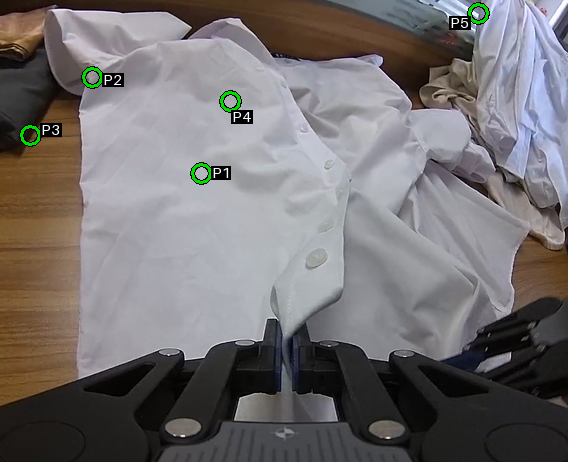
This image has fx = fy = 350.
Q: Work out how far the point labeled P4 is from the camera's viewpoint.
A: 16.2 inches.
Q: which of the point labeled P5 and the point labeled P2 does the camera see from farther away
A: The point labeled P5.
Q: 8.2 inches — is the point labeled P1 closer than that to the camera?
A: No.
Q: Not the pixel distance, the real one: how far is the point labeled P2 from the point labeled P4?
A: 6.9 inches.
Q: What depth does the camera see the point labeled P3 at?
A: 12.8 inches.
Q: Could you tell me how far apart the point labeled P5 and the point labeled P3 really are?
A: 33.6 inches.
